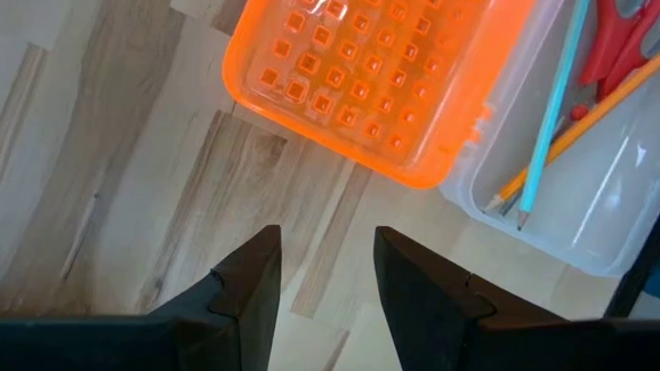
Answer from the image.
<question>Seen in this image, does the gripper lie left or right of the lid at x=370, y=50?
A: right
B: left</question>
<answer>B</answer>
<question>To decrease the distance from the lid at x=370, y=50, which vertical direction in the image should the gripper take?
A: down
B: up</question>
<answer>B</answer>
